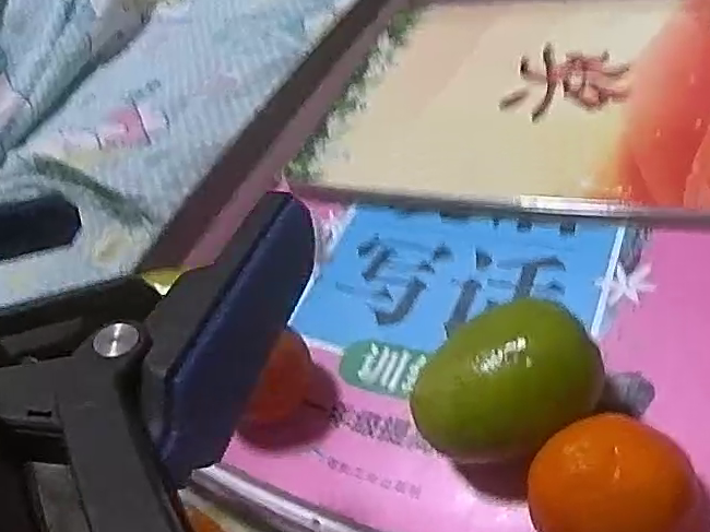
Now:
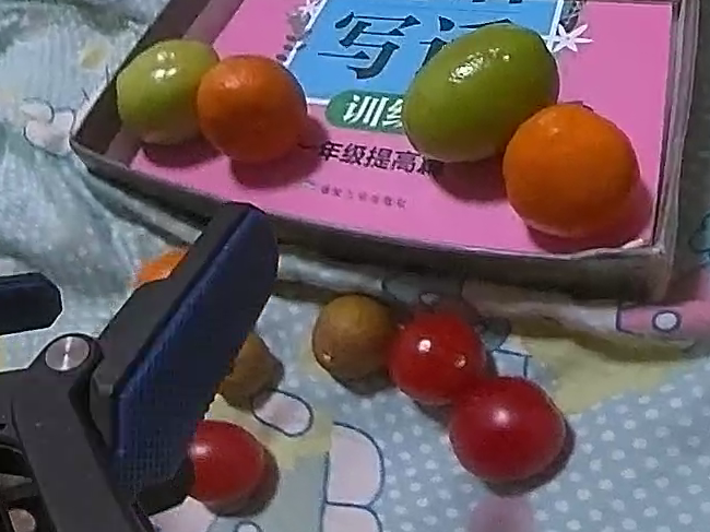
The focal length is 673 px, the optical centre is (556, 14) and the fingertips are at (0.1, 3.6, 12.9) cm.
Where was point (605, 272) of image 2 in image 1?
out of view
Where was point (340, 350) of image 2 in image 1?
out of view
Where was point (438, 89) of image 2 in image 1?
[457, 379]
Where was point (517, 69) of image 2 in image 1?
[547, 369]
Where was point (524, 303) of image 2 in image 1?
out of view
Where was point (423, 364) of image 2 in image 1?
out of view
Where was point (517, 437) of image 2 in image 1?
out of view
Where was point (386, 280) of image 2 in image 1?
out of view
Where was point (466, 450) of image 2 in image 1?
out of view
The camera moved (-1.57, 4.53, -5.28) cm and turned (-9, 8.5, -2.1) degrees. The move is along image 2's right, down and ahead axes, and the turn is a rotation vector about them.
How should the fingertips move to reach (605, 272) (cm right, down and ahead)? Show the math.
In image 1: out of view, so can't triangulate
Estimated depth ≈ 17.0 cm
Right of the camera ≈ 1.3 cm
Down from the camera ≈ 6.9 cm
From the fingertips = (right, down, depth) − fingertips = (1.3, 6.9, 17.0) − (0.1, 3.6, 12.9) = (1.2, 3.3, 4.1) cm
Between the fingers? no
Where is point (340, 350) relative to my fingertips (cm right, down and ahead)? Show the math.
In image 1: out of view, so can't triangulate
Estimated depth ≈ 17.2 cm
Right of the camera ≈ -6.3 cm
Down from the camera ≈ 9.8 cm
From the fingertips = (right, down, depth) − fingertips = (-6.3, 9.8, 17.2) − (0.1, 3.6, 12.9) = (-6.4, 6.2, 4.3) cm
Between the fingers? no
